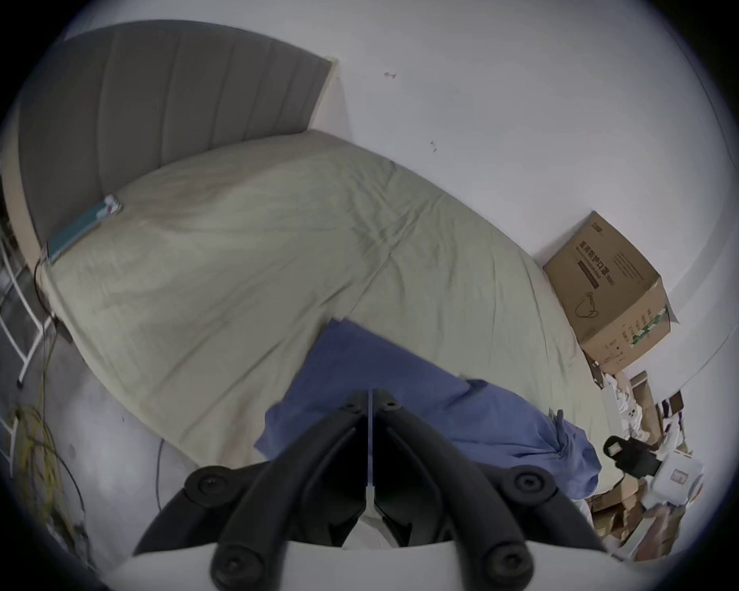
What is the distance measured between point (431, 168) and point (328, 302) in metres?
0.98

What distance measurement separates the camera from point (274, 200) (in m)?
0.37

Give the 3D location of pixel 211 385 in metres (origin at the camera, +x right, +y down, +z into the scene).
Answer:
(-0.140, 0.080, 0.160)

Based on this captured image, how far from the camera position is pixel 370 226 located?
1.469 ft

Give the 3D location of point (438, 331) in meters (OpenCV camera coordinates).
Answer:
(0.107, 0.056, 0.338)

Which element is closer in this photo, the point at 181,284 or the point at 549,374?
the point at 181,284

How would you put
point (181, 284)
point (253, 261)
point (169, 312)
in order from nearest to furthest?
point (169, 312), point (181, 284), point (253, 261)

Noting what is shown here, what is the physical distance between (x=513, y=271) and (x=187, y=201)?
926 mm

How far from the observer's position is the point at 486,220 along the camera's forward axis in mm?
1035

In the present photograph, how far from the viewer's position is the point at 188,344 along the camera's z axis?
6.70 inches

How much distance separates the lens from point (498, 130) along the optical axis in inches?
29.39

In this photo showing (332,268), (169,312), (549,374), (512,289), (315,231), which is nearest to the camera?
(169,312)

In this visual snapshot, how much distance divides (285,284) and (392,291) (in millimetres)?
160

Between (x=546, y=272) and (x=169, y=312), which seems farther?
(x=546, y=272)

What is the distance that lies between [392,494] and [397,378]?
0.17 meters

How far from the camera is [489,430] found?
0.24 m

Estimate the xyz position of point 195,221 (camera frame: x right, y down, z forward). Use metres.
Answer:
(-0.260, -0.111, 0.264)

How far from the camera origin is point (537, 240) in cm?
103.7

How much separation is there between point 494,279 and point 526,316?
140 mm

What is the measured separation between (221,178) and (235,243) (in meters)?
0.22

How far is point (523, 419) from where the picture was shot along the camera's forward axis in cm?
26.6

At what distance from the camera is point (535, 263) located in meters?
1.06

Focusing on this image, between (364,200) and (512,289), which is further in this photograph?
(512,289)
